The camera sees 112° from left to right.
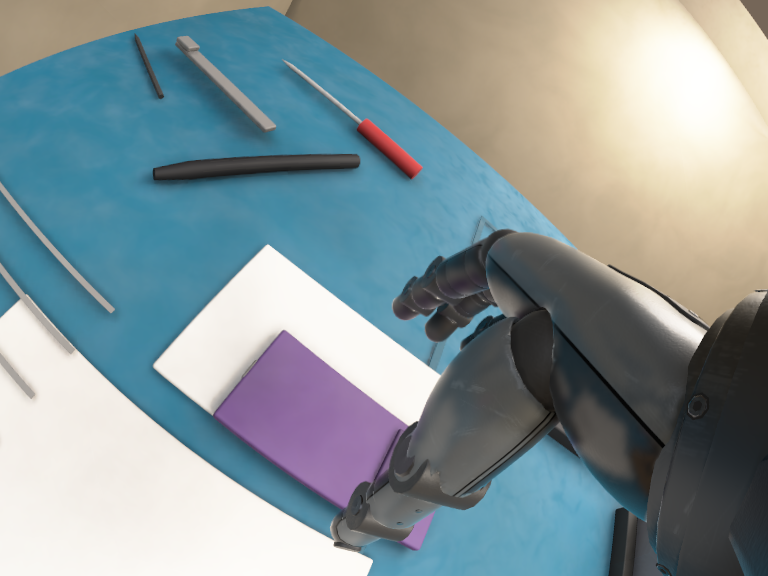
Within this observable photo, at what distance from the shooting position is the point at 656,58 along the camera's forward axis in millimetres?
1312

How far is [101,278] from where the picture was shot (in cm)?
20.6

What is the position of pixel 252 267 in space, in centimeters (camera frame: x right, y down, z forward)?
(-9.4, -1.5, 27.1)

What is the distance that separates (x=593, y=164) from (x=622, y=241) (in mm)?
505

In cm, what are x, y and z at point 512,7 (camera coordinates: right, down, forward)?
(60.4, -131.9, 144.8)

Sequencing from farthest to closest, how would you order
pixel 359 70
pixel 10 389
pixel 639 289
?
pixel 359 70 → pixel 10 389 → pixel 639 289

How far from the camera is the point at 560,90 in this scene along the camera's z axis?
1621 millimetres

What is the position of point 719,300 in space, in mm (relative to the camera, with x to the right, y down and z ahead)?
(2159, 80, 1877)

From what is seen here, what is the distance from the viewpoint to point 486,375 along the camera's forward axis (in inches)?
3.31

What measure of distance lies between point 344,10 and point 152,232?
2.060 meters

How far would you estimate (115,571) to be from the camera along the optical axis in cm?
12.6

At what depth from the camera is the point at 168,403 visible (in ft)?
0.640

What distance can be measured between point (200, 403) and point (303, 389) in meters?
0.064

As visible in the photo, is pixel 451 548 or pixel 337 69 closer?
pixel 451 548

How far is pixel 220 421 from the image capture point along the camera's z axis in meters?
0.199

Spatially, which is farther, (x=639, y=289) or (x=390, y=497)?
(x=390, y=497)

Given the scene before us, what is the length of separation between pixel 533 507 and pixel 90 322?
1.206ft

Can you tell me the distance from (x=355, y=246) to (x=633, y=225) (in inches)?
83.55

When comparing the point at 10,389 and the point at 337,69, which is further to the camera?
the point at 337,69

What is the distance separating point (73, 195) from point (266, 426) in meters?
0.216

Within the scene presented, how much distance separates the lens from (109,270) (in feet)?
0.694

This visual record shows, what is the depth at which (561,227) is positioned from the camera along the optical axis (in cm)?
207.7

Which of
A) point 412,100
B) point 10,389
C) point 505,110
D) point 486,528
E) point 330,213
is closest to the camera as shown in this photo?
point 10,389
